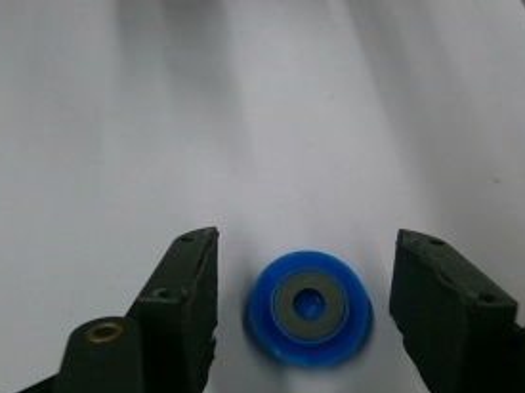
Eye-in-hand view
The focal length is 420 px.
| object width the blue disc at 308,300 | 1.2 inches |
